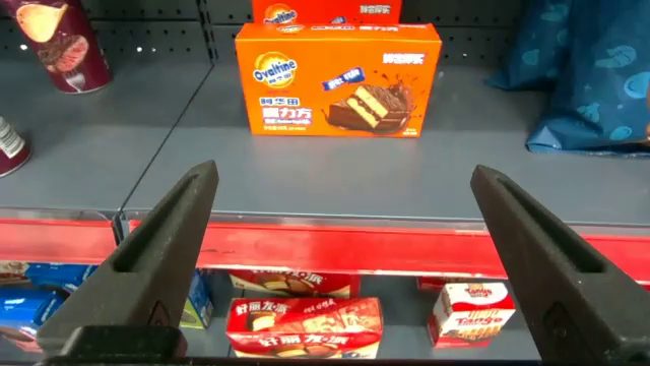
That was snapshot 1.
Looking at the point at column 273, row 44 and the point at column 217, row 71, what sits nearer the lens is the point at column 273, row 44.
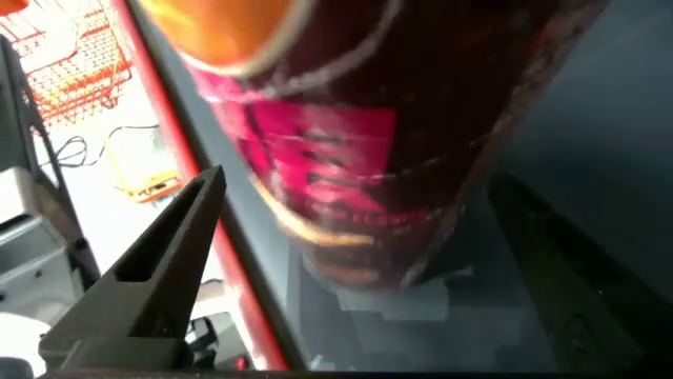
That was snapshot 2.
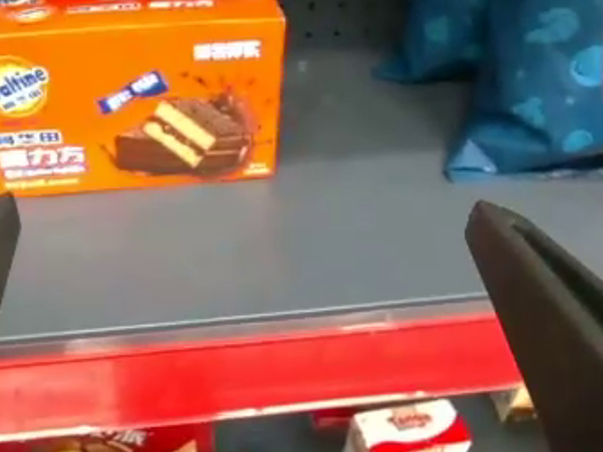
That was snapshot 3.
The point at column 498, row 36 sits 38.5 centimeters from the camera.
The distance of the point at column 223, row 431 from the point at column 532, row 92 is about 51.4 centimeters.
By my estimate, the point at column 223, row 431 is 69.5 centimeters from the camera.
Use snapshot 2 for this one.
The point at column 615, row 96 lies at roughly 19.8 centimeters from the camera.
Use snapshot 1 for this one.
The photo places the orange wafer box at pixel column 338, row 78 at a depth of 31.5 centimeters.
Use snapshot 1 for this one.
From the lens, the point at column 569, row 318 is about 7.3 centimeters away.
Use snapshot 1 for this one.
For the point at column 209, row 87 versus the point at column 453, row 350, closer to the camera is the point at column 209, row 87.
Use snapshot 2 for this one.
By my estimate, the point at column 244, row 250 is 18.8 centimeters from the camera.
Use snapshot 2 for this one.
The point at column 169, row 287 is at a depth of 8.0 centimeters.
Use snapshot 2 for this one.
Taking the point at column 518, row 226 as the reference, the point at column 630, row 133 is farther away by 9.0 centimeters.
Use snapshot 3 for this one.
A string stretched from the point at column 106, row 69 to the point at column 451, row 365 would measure 24.1 centimeters.
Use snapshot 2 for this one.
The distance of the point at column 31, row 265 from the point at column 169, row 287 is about 30.3 centimeters.
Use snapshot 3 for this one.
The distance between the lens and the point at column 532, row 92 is 36.8 centimeters.
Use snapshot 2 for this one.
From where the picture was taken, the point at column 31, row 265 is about 28.7 centimeters away.
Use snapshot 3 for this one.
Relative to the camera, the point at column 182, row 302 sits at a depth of 28.8 centimeters.
